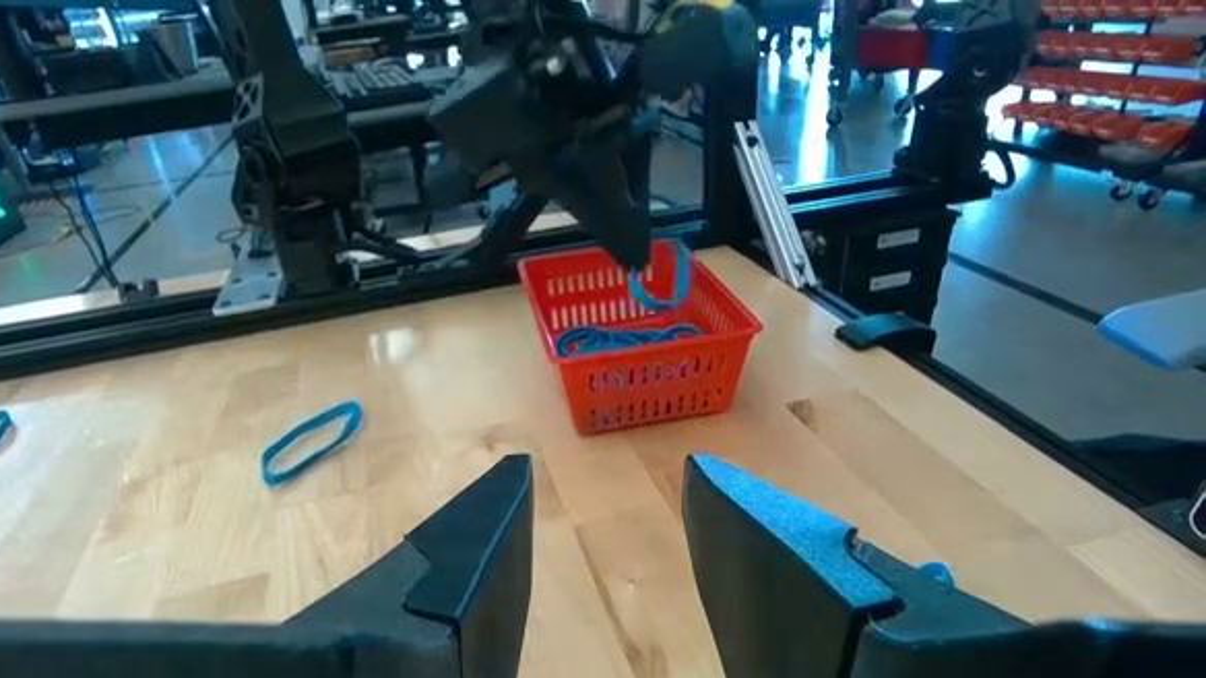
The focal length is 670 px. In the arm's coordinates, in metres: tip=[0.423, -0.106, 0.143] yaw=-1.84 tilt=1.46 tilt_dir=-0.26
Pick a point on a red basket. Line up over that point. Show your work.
Red basket: pixel (665, 381)
Spot straight below the gripper: below the image
Gap right in the image ≈ 0.040 m
Gap up in the image ≈ 0.228 m
Image right, in the arm's axes = (cos(yaw), sin(yaw)) = (cos(-1.84), sin(-1.84)) = (-0.266, -0.964)
Image up, in the arm's axes = (-sin(yaw), cos(yaw)) = (0.964, -0.266)
Move = gap right × image right + gap up × image up = 0.040 × (-0.266, -0.964) + 0.228 × (0.964, -0.266) = (0.209, -0.099) m
New position = tip + move = (0.423, -0.106) + (0.209, -0.099) = (0.632, -0.205) m
Distance to move = √(0.209² + (-0.099)²) = 0.231 m
Lined up to begin with (within 0.02 m)? 0.231 ≥ 0.02, so no
